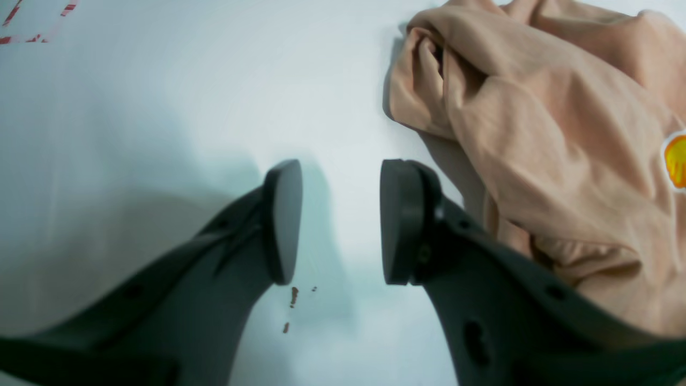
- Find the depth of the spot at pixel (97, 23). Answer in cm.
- about 22.9 centimetres
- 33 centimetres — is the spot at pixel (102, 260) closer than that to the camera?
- yes
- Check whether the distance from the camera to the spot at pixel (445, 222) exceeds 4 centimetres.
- yes
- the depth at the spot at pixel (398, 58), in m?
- about 0.221 metres
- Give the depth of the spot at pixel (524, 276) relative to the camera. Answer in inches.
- about 2.4 inches
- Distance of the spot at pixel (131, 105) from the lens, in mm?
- about 202 millimetres
